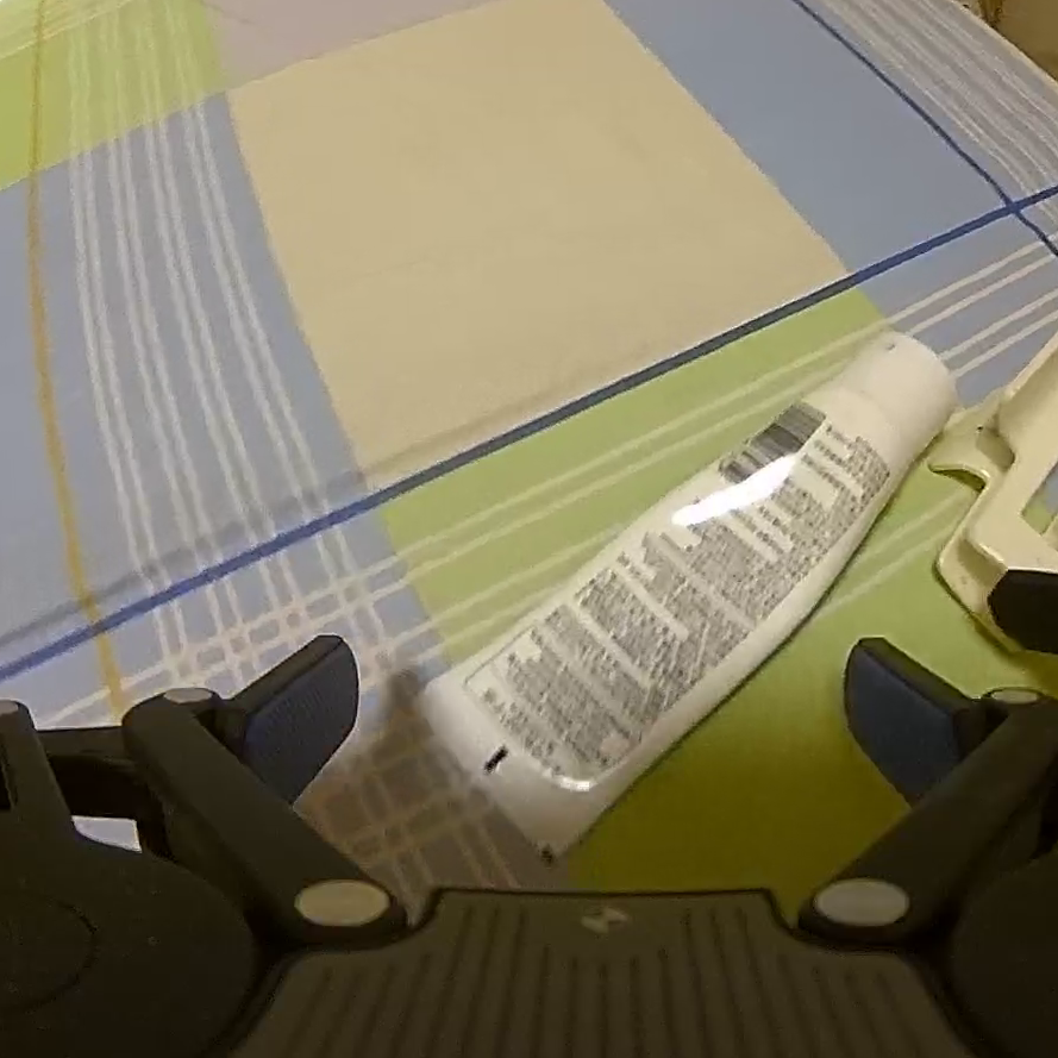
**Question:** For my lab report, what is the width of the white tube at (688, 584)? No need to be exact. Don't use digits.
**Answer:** Forty millimetres

